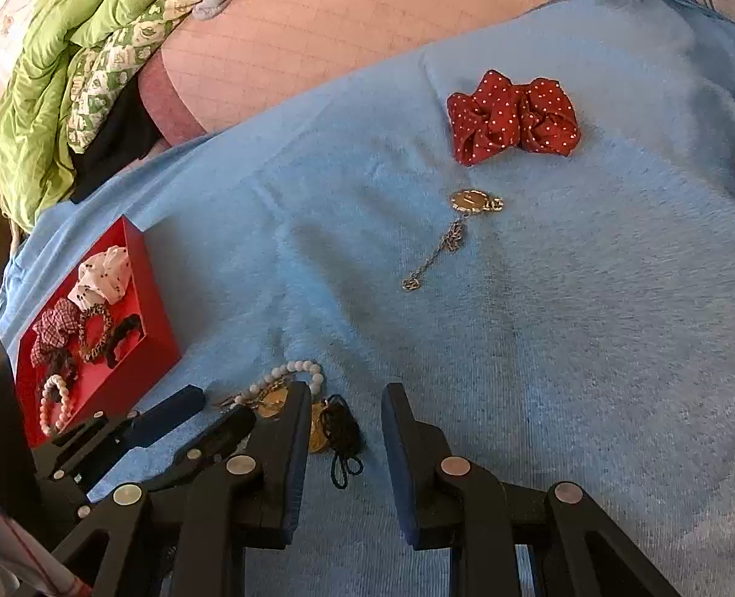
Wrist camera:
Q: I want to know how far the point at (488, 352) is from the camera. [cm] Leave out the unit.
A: 16.9
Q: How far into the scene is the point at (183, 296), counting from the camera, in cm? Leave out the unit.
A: 28.8
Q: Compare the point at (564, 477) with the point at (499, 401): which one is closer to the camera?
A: point at (564, 477)
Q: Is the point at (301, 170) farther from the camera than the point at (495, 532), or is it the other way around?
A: point at (301, 170)
